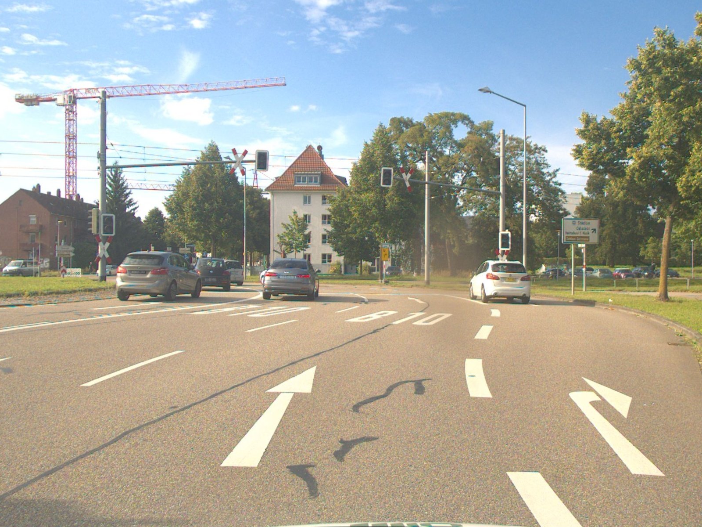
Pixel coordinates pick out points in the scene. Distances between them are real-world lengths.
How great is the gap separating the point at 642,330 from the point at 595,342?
3.44 metres

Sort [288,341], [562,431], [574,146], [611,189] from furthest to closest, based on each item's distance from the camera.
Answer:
[611,189]
[574,146]
[288,341]
[562,431]

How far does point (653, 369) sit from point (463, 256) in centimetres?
6182

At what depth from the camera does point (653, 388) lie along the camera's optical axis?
28.6 ft

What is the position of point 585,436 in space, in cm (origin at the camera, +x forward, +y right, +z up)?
(635, 212, -148)

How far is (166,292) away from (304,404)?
16.0m

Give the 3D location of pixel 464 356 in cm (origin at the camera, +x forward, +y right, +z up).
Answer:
(1123, 180, -141)

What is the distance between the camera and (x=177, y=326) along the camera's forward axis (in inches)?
598

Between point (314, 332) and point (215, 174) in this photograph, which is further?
point (215, 174)

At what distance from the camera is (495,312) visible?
21081mm

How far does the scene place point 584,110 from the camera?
89.2 feet

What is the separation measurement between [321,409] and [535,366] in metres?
4.27

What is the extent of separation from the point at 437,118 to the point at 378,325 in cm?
4376

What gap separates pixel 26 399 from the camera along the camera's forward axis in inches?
296

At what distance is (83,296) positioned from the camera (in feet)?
81.5

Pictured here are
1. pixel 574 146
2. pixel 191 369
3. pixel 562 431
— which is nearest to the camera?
pixel 562 431

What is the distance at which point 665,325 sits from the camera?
17291mm

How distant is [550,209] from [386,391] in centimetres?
6170

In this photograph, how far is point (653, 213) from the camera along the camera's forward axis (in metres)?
28.4

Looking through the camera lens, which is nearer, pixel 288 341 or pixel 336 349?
pixel 336 349

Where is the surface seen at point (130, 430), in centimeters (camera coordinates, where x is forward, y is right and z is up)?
(629, -193, -140)

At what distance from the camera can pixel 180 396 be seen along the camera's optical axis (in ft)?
25.5

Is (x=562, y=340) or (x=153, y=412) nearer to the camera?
(x=153, y=412)
